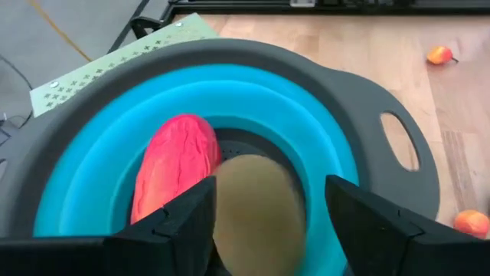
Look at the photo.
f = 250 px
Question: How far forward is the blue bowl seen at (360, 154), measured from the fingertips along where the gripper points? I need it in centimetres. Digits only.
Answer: 1.9

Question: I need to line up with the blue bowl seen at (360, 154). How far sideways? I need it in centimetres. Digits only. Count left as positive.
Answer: -4.7

